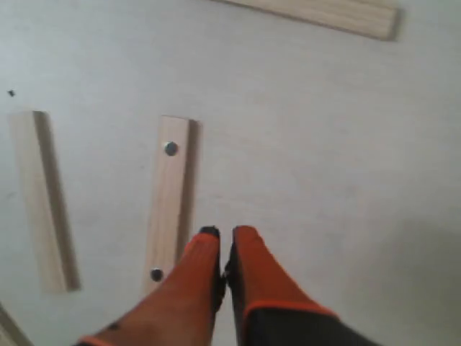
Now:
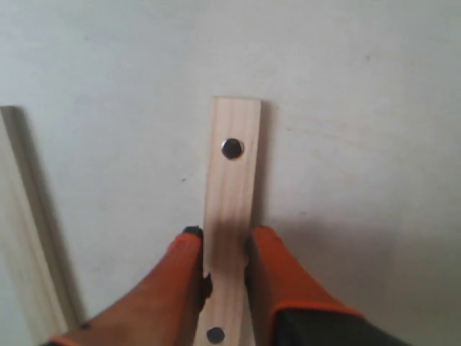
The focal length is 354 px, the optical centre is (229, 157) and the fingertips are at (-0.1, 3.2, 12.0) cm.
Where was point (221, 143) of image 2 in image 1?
[164, 144]
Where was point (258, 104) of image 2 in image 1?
[188, 121]
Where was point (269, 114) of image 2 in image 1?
[195, 128]
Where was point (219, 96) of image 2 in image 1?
[164, 115]
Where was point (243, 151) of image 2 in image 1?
[177, 150]
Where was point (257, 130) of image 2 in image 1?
[187, 138]
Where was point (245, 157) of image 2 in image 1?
[179, 155]
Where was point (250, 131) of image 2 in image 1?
[182, 138]
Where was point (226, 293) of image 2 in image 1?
[164, 243]
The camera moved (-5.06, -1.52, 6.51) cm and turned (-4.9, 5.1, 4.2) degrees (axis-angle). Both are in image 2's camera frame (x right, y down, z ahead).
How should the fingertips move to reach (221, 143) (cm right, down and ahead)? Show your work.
Same point in image 1: (164, 144)
Lens distortion: small
Without the rotation = (164, 144) rotated by (4.9, -5.1, -4.2) degrees = (128, 119)
Disparity in x = 128 - 221 = -93 px
Pixels from centre = 128 - 229 = -101 px
Depth = (focal length · move right - pixels from centre · move ahead) / disparity = (354 · (-5.06) - (-101) · 6.51) / (-93) = (-1791.24 - (-657.51)) / (-93) = -1133.73 / (-93) = 12.2 cm
Right of the camera = (x - centre x) · depth / focal length = (221 - 229) · 12.2 / 354 = -0.3 cm
Down from the camera = (y - centre y) · depth / focal length = (143 - 157) · 12.2 / 354 = -0.5 cm
From the fingertips = (right, down, depth) - fingertips = (-0.3, -0.5, 12.2) - (-0.1, 3.2, 12.0) = (-0.2, -3.7, 0.2) cm
Would closing now pinch that exact spot? no
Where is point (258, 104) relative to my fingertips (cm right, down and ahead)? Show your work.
Same point in image 1: (188, 121)
Lens distortion: small
Without the rotation = (188, 121) rotated by (4.9, -5.1, -4.2) degrees = (151, 94)
Disparity in x = 151 - 258 = -107 px
Pixels from centre = 151 - 229 = -78 px
Depth = (focal length · move right - pixels from centre · move ahead) / disparity = (354 · (-5.06) - (-78) · 6.51) / (-107) = (-1791.24 - (-507.78)) / (-107) = -1283.46 / (-107) = 12.0 cm
Right of the camera = (x - centre x) · depth / focal length = (258 - 229) · 12.0 / 354 = 1.0 cm
Down from the camera = (y - centre y) · depth / focal length = (104 - 157) · 12.0 / 354 = -1.8 cm
From the fingertips = (right, down, depth) - fingertips = (1.0, -1.8, 12.0) - (-0.1, 3.2, 12.0) = (1.1, -5.0, 0.0) cm
Would closing now pinch that exact spot? no
